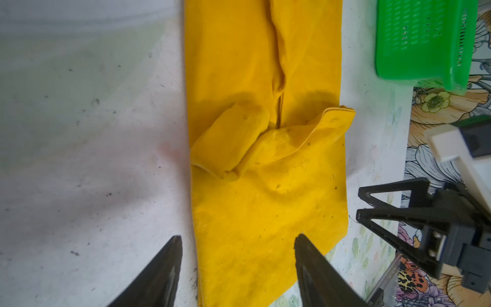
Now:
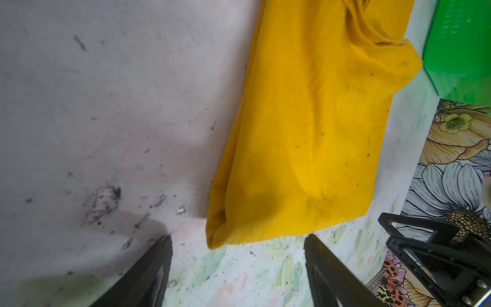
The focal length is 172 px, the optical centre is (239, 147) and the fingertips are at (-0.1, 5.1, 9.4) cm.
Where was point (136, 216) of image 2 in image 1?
out of view
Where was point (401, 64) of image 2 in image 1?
[332, 120]
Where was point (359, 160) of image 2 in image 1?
[328, 196]
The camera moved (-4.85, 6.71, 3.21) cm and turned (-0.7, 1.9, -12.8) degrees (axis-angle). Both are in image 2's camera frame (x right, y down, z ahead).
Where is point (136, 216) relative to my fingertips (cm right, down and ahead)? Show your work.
Match in image 1: out of view, so can't triangulate
Depth ≈ 8.6 cm
Right of the camera ≈ -5.1 cm
Down from the camera ≈ 3.2 cm
Offset = (right, down, depth) - fingertips = (-5.1, 3.2, 8.6) - (-0.1, 5.1, 9.4) = (-5.0, -1.9, -0.8) cm
Between the fingers? no
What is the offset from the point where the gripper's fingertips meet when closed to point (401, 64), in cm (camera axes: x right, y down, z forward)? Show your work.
Match in image 1: (332, 120)
Lens distortion: small
Without the rotation = (332, 120) rotated by (0.7, -1.9, 12.8) degrees = (329, 139)
Shift in y = 139 - 64 = 75 px
Pixels from centre = 139 - 147 = -8 px
Depth = (focal length · move down - pixels from centre · move ahead) / shift = (172 · 6.71 - (-8) · 3.21) / 75 = (1154.12 - (-25.68)) / 75 = 1179.8 / 75 = 15.7 cm
Right of the camera ≈ 14.8 cm
Down from the camera ≈ -7.1 cm
Offset = (right, down, depth) - fingertips = (14.8, -7.1, 15.7) - (-0.1, 5.1, 9.4) = (14.9, -12.2, 6.3) cm
Between the fingers? no
